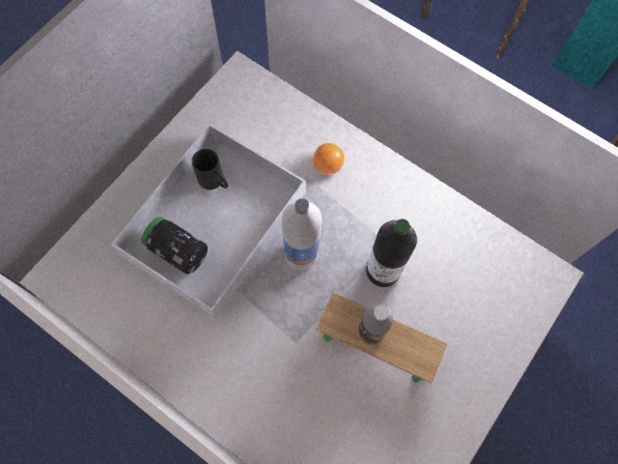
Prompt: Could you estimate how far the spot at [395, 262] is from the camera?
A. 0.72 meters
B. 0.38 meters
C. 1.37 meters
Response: C. 1.37 meters

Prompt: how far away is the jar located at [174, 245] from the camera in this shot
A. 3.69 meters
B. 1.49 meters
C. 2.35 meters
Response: B. 1.49 meters

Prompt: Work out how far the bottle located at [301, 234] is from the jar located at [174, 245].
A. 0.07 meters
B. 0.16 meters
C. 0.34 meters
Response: C. 0.34 meters

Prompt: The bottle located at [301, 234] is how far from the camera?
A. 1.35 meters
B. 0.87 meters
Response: A. 1.35 meters

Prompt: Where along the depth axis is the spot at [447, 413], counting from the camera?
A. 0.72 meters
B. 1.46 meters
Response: B. 1.46 meters

